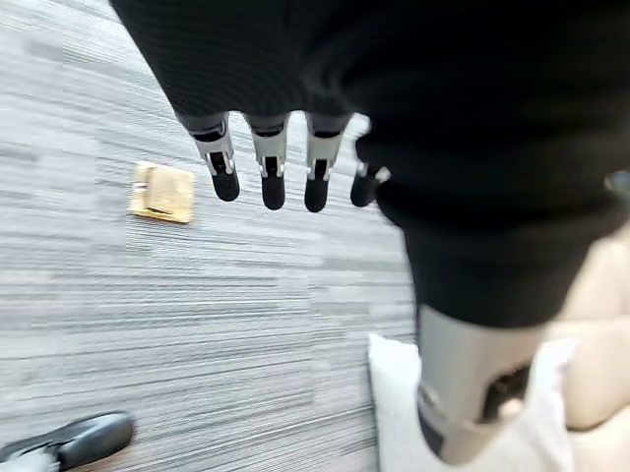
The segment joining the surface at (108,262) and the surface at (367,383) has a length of 60.1 cm.
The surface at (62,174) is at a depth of 49.0 cm.
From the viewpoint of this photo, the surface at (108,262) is 50.8 cm away.
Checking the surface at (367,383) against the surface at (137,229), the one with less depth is the surface at (137,229).
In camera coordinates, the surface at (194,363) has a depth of 55.7 cm.
